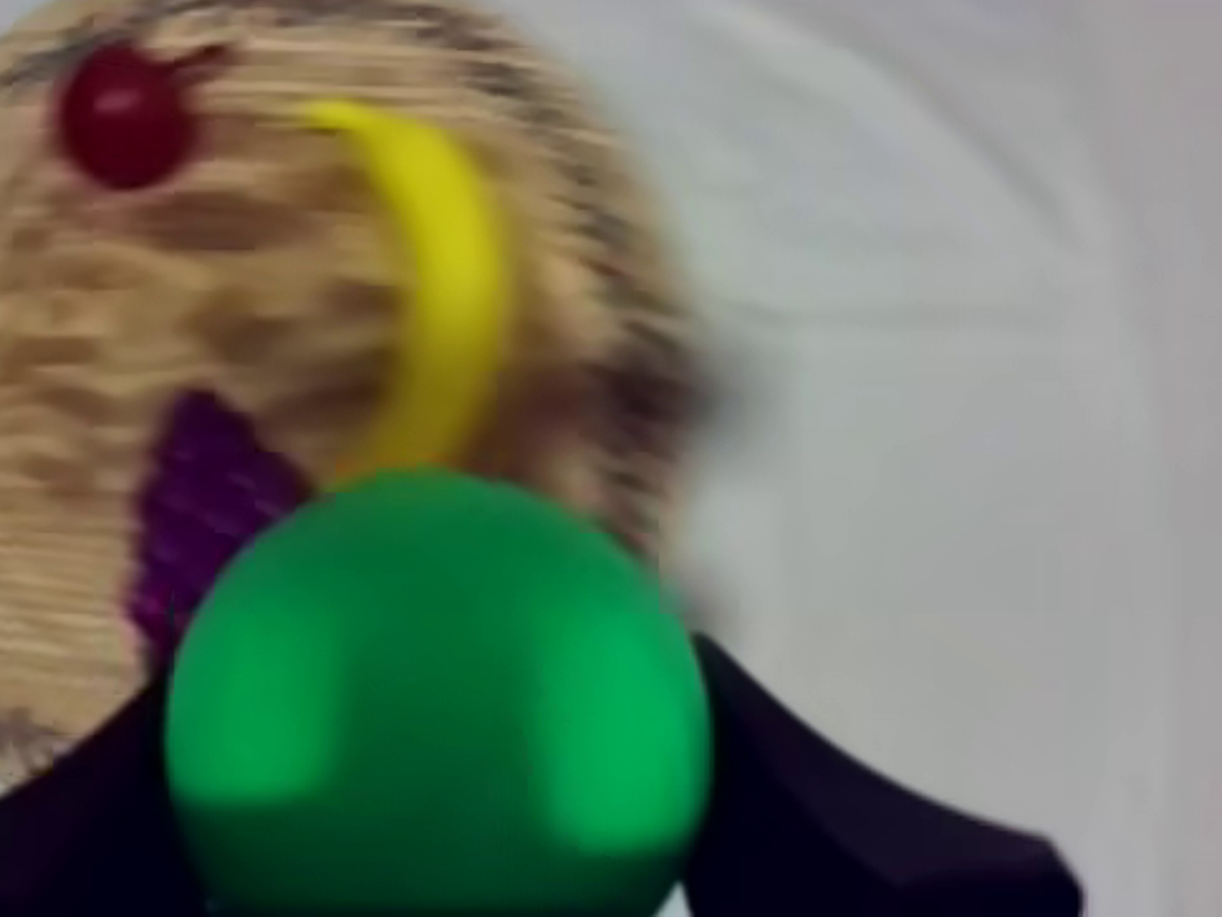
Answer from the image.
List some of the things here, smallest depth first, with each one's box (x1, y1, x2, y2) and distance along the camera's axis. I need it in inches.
- purple grape bunch: [129, 392, 311, 669]; 10.3 in
- red cherry: [58, 43, 225, 189]; 10.7 in
- yellow banana: [303, 101, 513, 488]; 11.2 in

